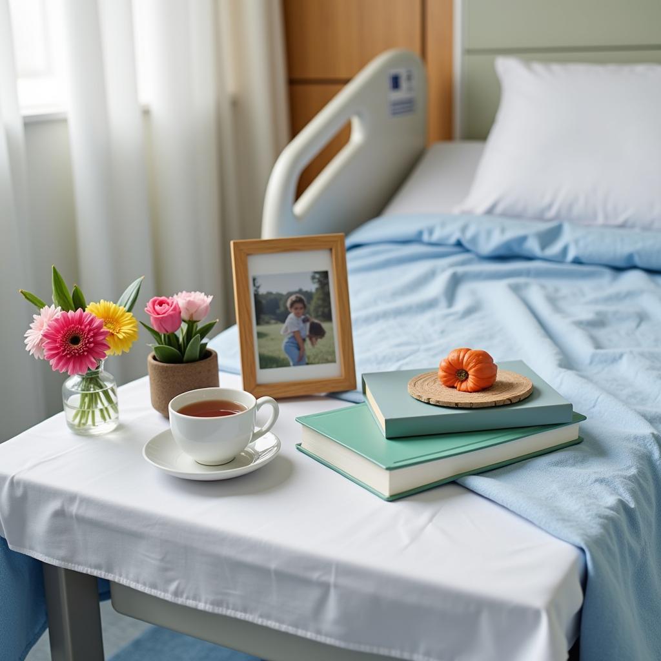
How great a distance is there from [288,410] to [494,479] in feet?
1.05

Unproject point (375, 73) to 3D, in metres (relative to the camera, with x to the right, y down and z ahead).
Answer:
(0.12, -0.67, 2.16)

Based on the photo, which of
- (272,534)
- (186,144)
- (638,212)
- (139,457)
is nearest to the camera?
(272,534)

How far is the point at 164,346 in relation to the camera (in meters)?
1.04

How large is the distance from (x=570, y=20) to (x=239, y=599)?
1957 mm

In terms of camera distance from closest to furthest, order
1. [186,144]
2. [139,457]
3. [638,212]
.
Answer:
[139,457] → [638,212] → [186,144]

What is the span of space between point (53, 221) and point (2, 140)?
288 mm

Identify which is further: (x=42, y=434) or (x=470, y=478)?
(x=42, y=434)

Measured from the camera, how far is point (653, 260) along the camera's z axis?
1.62 meters

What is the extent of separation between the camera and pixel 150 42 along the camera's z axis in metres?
2.11

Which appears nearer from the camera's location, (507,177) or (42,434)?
(42,434)

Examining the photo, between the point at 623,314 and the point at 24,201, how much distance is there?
122cm

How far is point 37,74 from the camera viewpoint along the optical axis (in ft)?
6.75

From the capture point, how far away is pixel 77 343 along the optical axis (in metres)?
0.97

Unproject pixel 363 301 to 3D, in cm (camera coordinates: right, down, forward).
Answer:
(6, -5, 150)

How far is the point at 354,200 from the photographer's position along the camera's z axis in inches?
85.0

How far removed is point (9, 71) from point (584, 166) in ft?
4.07

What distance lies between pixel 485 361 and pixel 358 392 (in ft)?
0.71

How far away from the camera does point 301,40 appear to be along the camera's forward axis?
8.57ft

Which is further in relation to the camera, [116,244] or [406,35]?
[406,35]

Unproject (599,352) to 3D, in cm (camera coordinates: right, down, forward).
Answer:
(40, 3, 124)

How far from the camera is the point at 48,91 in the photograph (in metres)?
2.05

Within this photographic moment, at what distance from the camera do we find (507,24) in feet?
7.61
